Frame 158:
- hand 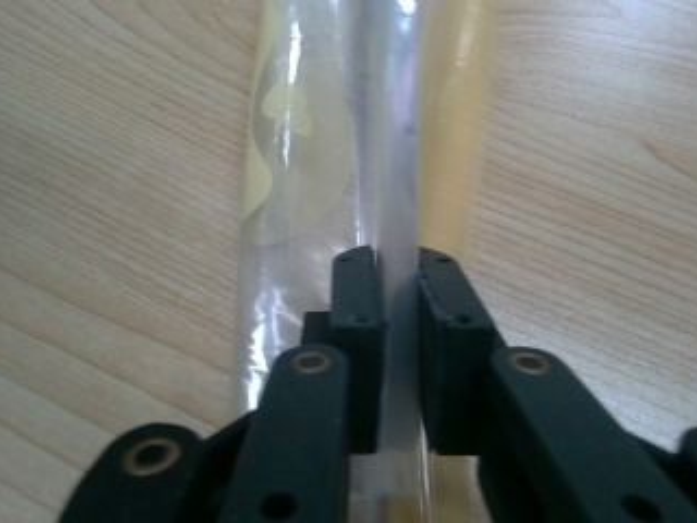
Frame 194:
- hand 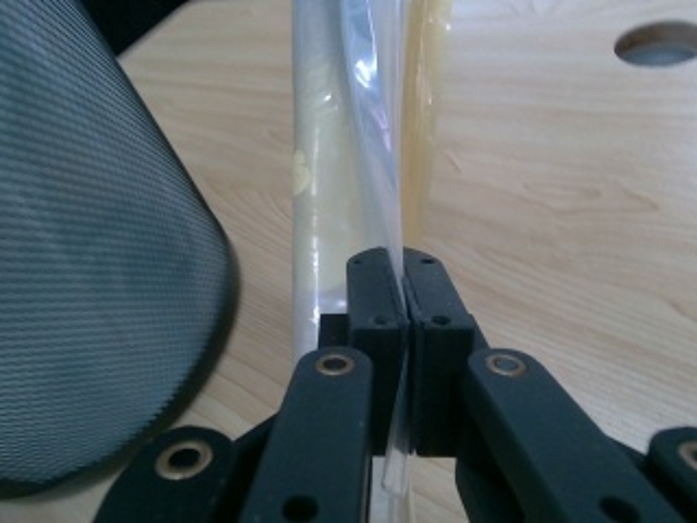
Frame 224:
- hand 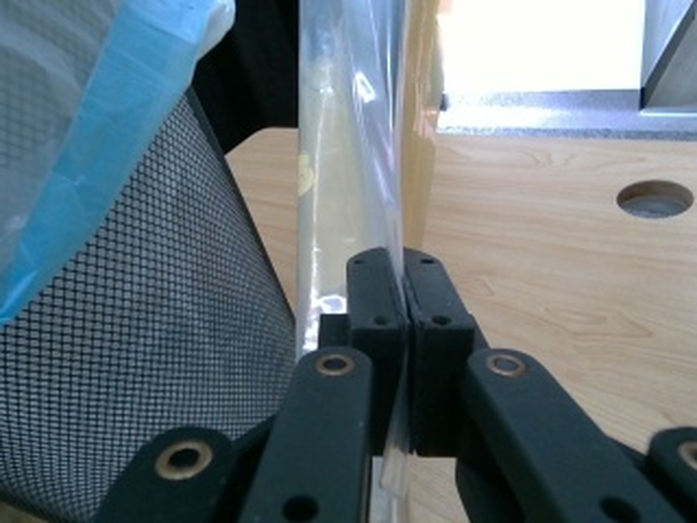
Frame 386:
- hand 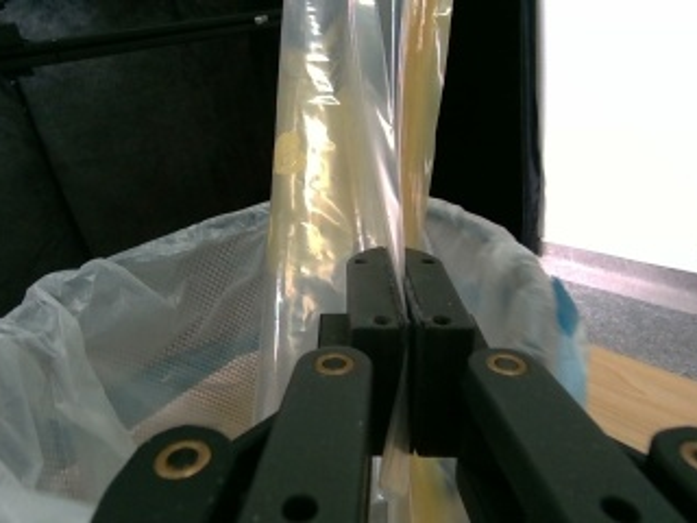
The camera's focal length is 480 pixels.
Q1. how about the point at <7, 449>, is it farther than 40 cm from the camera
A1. no

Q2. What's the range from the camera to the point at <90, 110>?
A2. 105.7 cm

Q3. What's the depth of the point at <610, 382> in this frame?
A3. 48.4 cm

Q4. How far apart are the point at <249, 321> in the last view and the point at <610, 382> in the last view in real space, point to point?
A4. 38.6 cm

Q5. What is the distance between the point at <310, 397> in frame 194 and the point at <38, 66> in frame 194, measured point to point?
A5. 15.5 cm

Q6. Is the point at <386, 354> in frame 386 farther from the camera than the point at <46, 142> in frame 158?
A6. no

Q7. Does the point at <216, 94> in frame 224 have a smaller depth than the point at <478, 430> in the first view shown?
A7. no

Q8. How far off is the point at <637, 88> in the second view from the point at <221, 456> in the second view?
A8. 30.2 cm

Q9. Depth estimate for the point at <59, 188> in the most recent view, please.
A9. 107.9 cm

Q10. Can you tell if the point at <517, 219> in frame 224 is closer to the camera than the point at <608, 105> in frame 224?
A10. yes

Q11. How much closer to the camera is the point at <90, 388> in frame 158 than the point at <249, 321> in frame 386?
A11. 20.3 cm

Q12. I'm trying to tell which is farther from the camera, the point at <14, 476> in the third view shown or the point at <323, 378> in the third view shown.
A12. the point at <14, 476> in the third view shown

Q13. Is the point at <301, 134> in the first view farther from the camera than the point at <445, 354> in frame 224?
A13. yes

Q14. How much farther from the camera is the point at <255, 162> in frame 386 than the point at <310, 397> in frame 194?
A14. 126.9 cm

